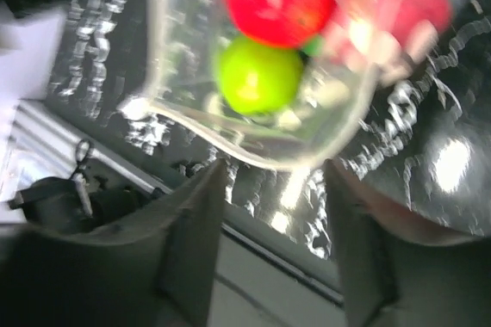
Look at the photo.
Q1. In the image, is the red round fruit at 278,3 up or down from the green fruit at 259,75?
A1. Up

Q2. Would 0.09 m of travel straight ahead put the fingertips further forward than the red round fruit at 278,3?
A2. No

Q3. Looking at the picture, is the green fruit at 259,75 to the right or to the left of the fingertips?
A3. Left

